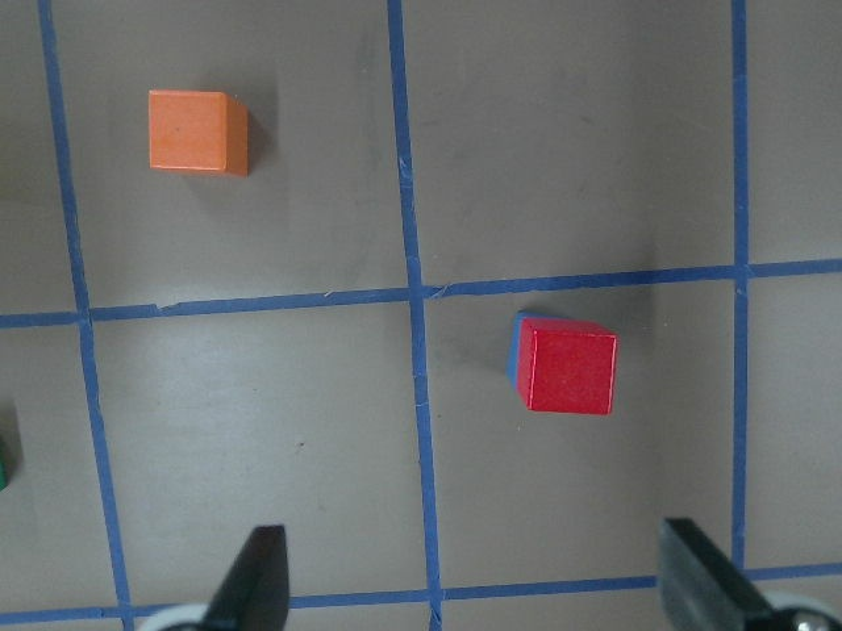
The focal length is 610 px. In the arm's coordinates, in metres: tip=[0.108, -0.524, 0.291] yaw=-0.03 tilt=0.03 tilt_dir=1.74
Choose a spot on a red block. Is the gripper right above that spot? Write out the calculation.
Red block: pixel (566, 367)
Where the gripper would land: (443, 361)
Gap right in the picture ~ 0.069 m
Gap up in the picture ~ 0.011 m
Picture right, in the arm's axes = (cos(yaw), sin(yaw)) = (cos(-0.03), sin(-0.03)) = (1.000, -0.030)
Picture up, in the arm's axes = (-sin(yaw), cos(yaw)) = (0.030, 1.000)
Move = gap right * picture right + gap up * picture up = 0.069 * (1.000, -0.030) + 0.011 * (0.030, 1.000) = (0.069, 0.009) m
New position = tip + move = (0.108, -0.524) + (0.069, 0.009) = (0.177, -0.515) m
Distance to move = sqrt(0.069**2 + 0.009**2) = 0.070 m
Lined up (within 0.02 m)? 0.070 >= 0.02, so no
